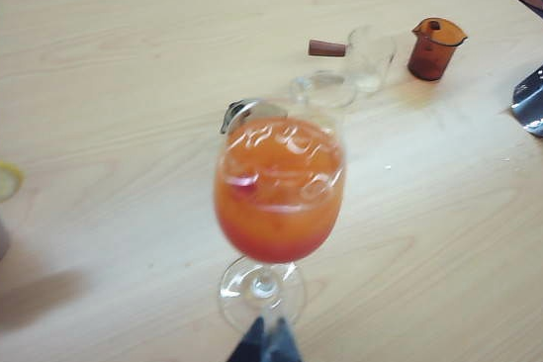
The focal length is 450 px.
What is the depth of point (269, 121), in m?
0.268
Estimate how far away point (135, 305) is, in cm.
36.6
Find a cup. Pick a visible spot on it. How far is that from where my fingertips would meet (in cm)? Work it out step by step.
Where the fingertips would meet: pixel (268, 336), depth ≈ 9.5 cm
Cup: pixel (438, 36), depth ≈ 58.5 cm
Ahead = object depth − fingertip depth = 58.5 − 9.5 = 49.0 cm
Right of the fingertips ≈ 17.4 cm
Down from the fingertips ≈ -19.4 cm
Straight-line distance = √(ahead² + right² + down²) = √(49.0² + 17.4² + (-19.4)²) = 55.5 cm
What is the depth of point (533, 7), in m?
2.490
